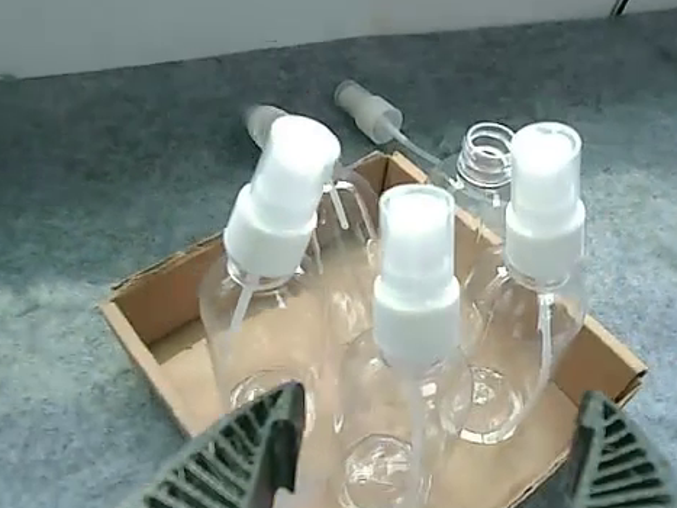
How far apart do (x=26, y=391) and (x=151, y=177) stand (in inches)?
5.16

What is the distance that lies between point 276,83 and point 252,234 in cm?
26.2

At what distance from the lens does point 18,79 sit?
407 millimetres

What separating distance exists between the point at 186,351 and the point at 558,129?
191 millimetres

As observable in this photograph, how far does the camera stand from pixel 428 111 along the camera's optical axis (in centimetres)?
40.9

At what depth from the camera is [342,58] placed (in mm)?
436

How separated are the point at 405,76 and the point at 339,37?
55mm

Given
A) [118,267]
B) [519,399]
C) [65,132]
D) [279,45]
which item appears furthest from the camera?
[279,45]

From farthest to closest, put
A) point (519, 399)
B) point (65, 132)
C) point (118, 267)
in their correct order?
point (65, 132)
point (118, 267)
point (519, 399)

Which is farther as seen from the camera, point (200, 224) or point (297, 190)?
point (200, 224)

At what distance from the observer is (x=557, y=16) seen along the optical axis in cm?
48.0

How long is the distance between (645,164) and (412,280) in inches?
11.45

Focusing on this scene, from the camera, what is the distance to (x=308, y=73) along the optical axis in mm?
425

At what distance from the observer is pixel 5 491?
9.95 inches

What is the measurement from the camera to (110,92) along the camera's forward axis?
1.321ft

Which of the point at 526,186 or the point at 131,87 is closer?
the point at 526,186

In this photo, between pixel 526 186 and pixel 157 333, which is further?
pixel 157 333

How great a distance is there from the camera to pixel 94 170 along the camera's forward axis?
36.2 centimetres

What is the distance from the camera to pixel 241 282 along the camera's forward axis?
19.7cm

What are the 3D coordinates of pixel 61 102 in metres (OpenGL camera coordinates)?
(-0.162, 0.089, -0.394)

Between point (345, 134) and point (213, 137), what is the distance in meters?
0.077

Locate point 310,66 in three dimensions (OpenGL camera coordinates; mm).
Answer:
(-18, 122, -430)

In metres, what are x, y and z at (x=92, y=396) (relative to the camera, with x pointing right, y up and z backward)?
(-0.104, -0.060, -0.279)
